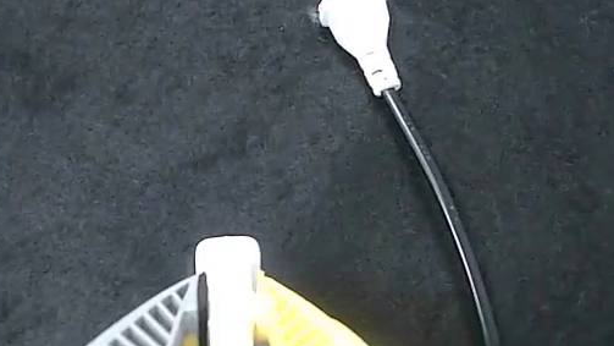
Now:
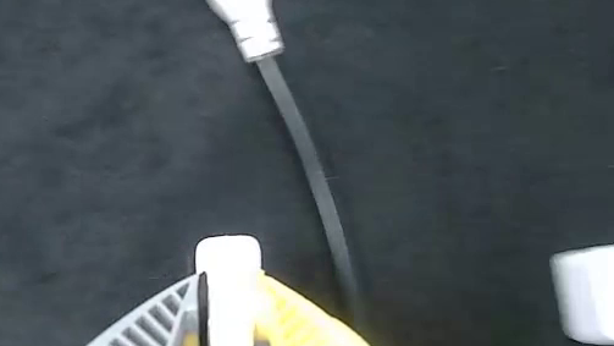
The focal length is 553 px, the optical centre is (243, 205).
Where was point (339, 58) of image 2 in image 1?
[467, 91]
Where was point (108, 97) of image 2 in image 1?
[233, 131]
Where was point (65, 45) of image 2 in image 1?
[193, 83]
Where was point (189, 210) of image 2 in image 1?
[314, 245]
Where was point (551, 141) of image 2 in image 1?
out of view
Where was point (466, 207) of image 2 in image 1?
[611, 247]
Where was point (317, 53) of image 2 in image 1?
[444, 86]
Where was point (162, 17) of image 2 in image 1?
[286, 54]
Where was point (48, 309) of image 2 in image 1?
hidden
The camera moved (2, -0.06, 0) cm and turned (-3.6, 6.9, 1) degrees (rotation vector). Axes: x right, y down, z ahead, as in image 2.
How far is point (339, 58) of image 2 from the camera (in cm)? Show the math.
Same point in image 1: (467, 91)
Lens distortion: small
Without the rotation = (467, 91) rotated by (3.6, -6.9, -1) degrees = (393, 56)
Shift in x = 393 - 339 = 54 px
Pixels from centre = 393 - 243 = 150 px
Depth = (focal length × move right - pixels from centre × move ahead) / shift = (553 × 2 - 150 × 0) / 54 = (1106 - 0) / 54 = 1106 / 54 = 20.5 cm
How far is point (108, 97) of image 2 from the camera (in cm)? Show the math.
Same point in image 1: (233, 131)
Lens distortion: small
Without the rotation = (233, 131) rotated by (3.6, -6.9, -1) degrees = (164, 95)
Shift in x = 164 - 108 = 56 px
Pixels from centre = 164 - 243 = -79 px
Depth = (focal length × move right - pixels from centre × move ahead) / shift = (553 × 2 - (-79) × 0) / 56 = (1106 - 0) / 56 = 1106 / 56 = 19.8 cm
